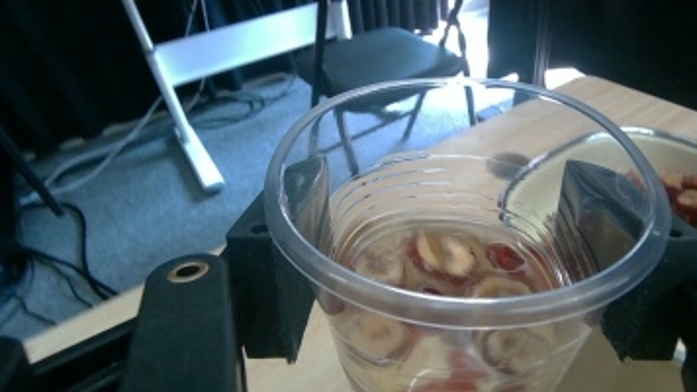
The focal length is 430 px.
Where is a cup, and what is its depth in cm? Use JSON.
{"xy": [435, 318], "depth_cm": 6.1}
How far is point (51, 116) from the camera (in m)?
1.627
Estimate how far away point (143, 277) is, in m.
1.168
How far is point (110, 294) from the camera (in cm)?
112.6
